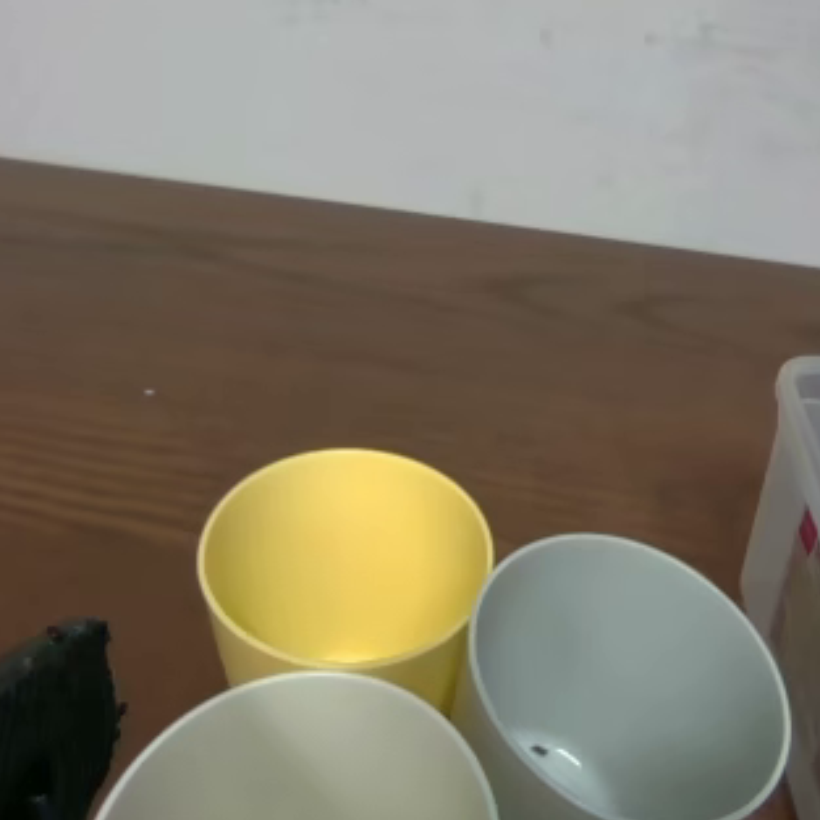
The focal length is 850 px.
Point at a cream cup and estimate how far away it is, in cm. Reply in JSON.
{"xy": [305, 761], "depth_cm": 19.0}
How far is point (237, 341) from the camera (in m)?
0.452
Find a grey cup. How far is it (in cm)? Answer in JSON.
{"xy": [624, 674], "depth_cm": 24.7}
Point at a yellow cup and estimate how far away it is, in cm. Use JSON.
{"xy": [341, 569], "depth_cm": 26.6}
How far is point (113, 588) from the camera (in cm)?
30.5
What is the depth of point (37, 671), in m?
0.085
